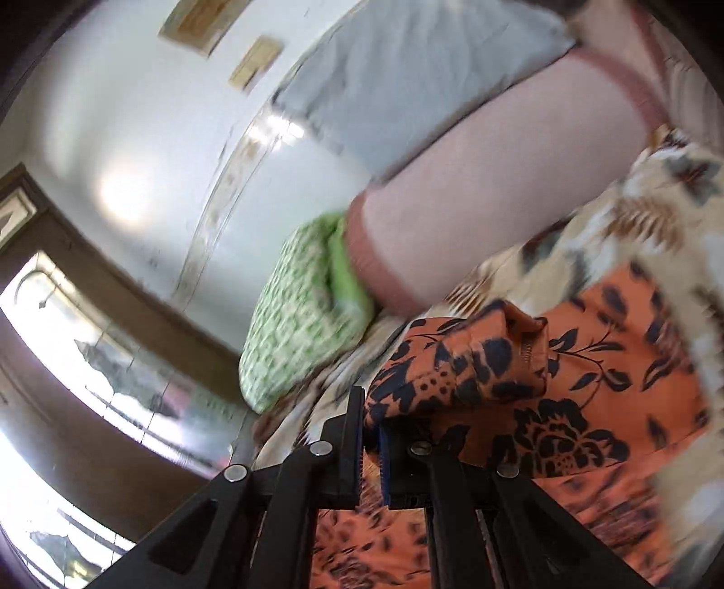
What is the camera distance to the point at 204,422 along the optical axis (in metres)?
0.972

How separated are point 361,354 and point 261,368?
30.3 centimetres

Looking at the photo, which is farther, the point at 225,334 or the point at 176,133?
the point at 225,334

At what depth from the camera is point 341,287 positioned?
633 millimetres

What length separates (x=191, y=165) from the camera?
689mm

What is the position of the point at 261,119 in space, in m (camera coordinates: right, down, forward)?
(-0.296, -0.558, 0.589)

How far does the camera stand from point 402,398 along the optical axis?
0.275 ft

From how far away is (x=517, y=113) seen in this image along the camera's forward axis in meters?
0.347

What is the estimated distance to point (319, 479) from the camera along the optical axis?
65mm

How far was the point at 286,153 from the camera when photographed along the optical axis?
2.174 feet

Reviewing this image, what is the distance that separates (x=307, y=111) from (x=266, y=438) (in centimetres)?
82.1

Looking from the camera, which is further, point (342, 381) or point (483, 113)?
point (342, 381)

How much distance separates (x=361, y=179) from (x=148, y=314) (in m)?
1.066

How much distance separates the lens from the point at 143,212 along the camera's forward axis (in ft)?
2.668

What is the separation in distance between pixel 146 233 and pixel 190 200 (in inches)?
13.63

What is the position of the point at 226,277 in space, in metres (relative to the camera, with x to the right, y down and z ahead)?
(-0.576, -0.168, 1.023)

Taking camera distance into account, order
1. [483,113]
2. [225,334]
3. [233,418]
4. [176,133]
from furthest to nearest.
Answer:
[225,334] > [233,418] > [176,133] > [483,113]
